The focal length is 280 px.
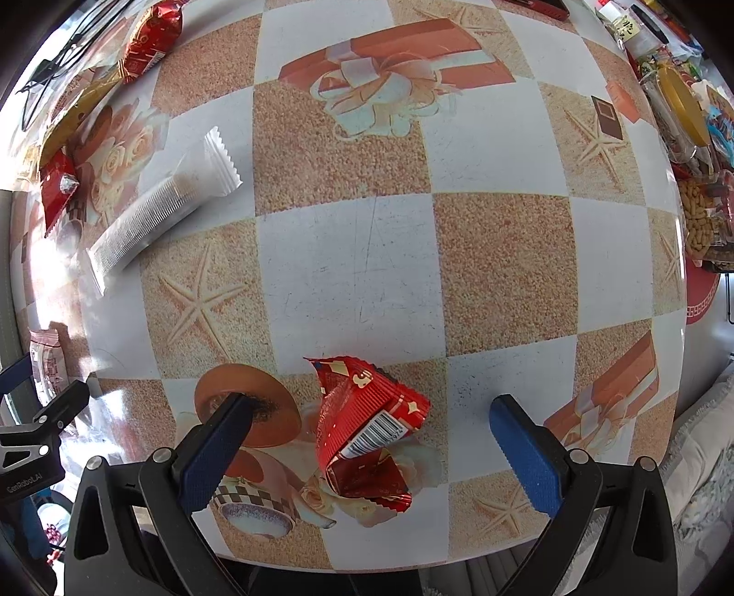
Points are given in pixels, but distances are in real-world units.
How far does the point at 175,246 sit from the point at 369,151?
0.356ft

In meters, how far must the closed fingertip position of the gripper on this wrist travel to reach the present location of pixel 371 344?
0.022

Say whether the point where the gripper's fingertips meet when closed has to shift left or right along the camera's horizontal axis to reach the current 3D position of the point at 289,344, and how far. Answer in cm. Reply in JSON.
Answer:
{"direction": "left", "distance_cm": 3.9}

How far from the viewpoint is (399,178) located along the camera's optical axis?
11.6 cm

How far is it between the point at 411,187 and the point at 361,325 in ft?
0.217

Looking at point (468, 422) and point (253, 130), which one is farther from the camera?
point (468, 422)

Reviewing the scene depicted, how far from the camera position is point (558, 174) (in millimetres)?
112

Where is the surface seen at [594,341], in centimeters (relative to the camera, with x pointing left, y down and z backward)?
(-13.5, 1.7, -13.0)

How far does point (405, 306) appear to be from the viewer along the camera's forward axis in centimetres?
12.6

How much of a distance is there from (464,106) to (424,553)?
0.292 metres

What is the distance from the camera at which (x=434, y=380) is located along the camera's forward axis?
0.435ft

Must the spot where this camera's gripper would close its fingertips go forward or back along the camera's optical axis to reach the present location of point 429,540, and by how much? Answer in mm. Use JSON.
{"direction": "forward", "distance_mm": 25}

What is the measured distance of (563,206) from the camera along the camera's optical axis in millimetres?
116

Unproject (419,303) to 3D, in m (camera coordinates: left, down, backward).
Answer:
(-0.022, -0.004, -0.126)

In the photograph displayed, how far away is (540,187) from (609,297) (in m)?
0.081

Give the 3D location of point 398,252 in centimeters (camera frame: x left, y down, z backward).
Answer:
(-1.3, -2.7, -12.2)

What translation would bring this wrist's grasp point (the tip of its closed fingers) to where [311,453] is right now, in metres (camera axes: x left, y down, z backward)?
(0.033, 0.040, -0.009)

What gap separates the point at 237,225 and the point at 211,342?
0.060 m

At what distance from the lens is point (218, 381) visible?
0.427 feet

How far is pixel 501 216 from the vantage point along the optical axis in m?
0.118

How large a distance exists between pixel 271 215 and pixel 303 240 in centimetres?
2.0

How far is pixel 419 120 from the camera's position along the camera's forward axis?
4.32 inches

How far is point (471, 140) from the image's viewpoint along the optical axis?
0.361ft
